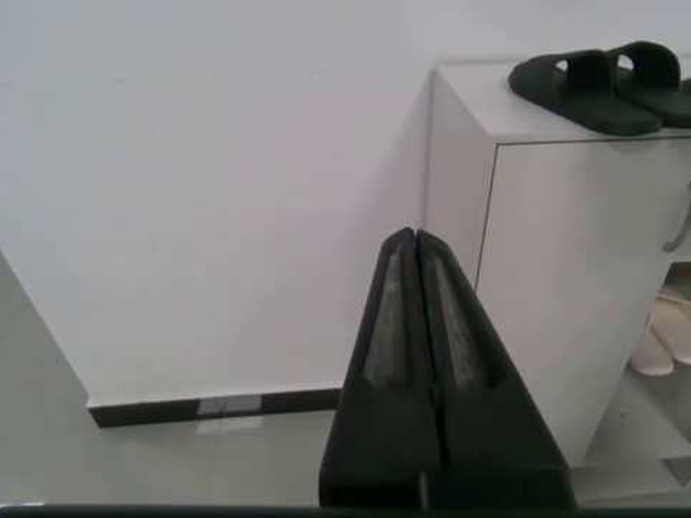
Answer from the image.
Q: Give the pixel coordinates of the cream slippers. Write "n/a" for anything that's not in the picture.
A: <675, 335>
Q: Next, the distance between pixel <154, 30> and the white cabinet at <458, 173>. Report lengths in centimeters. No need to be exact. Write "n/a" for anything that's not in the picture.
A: 33 cm.
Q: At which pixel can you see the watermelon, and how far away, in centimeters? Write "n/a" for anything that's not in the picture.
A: n/a
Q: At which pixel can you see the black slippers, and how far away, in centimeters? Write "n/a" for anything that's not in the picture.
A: <616, 89>, 38 cm
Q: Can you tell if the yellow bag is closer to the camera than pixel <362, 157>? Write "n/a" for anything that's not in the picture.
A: n/a
